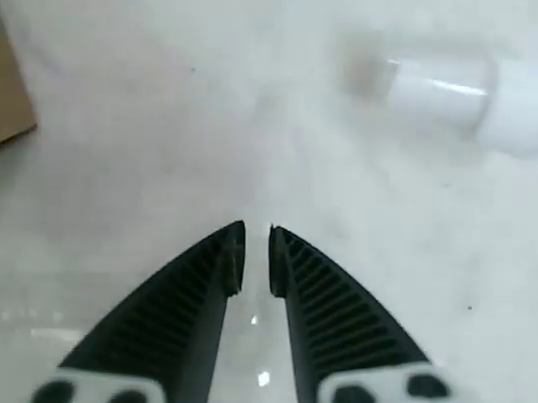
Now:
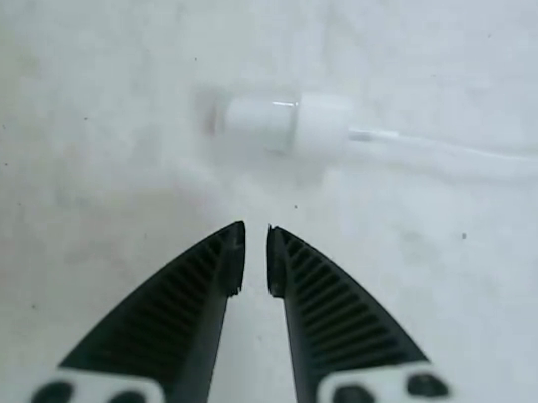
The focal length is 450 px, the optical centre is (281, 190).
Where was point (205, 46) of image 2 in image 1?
out of view
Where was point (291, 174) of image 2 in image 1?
[453, 148]
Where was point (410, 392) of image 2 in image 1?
on the gripper
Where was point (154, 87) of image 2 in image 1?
[282, 25]
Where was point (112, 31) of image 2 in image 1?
out of view
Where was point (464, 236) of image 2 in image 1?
out of view
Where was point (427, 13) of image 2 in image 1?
out of view
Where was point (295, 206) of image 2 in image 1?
[452, 186]
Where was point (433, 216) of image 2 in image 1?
out of view
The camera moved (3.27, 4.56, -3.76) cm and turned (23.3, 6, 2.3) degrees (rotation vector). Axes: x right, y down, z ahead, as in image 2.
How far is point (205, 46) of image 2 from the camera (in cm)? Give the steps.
Match in image 1: out of view, so can't triangulate
Depth by eye ~ 16.9 cm
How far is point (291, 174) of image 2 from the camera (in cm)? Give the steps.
Match in image 1: (453, 148)
Lens distortion: small
With the camera's turn undone = (453, 148) rotated by (-23.3, -6, -2.3) degrees = (408, 328)
Parallax in y = 328 - 174 = 154 px
Pixels from centre = 328 - 190 = 138 px
Depth = (focal length * move down - pixels from centre * move ahead) / parallax = (450 * 4.56 - 138 * (-3.76)) / 154 = (2052 - (-518.88)) / 154 = 2570.88 / 154 = 16.7 cm
